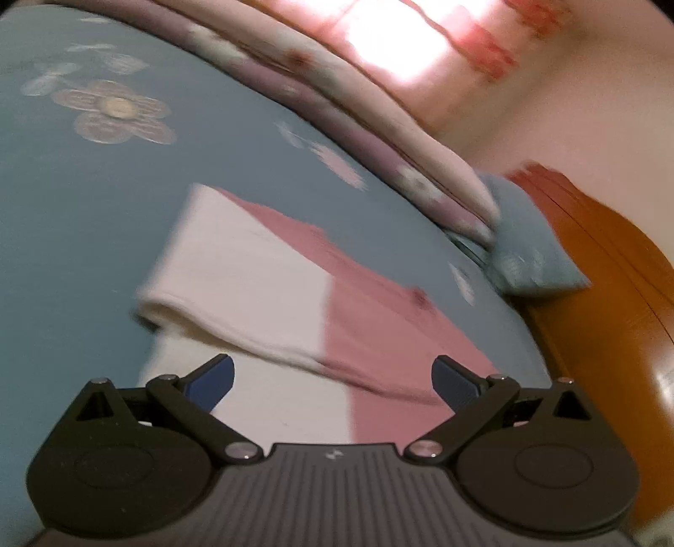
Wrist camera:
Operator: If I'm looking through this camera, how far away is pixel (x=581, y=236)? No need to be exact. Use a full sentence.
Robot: In this image, the depth of pixel (x=581, y=236) is roughly 37 inches.
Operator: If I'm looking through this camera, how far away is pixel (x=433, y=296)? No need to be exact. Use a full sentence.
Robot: In this image, the depth of pixel (x=433, y=296) is roughly 17 inches.
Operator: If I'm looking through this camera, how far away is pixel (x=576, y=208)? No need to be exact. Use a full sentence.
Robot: In this image, the depth of pixel (x=576, y=208) is roughly 40 inches.
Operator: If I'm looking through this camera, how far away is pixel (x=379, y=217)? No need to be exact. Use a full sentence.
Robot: In this image, the depth of pixel (x=379, y=217) is roughly 19 inches.
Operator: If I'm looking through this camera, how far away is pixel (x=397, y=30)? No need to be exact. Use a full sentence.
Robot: In this image, the depth of pixel (x=397, y=30) is roughly 61 inches.
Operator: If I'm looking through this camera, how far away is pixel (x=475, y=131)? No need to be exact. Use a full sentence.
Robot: In this image, the depth of pixel (x=475, y=131) is roughly 78 inches.
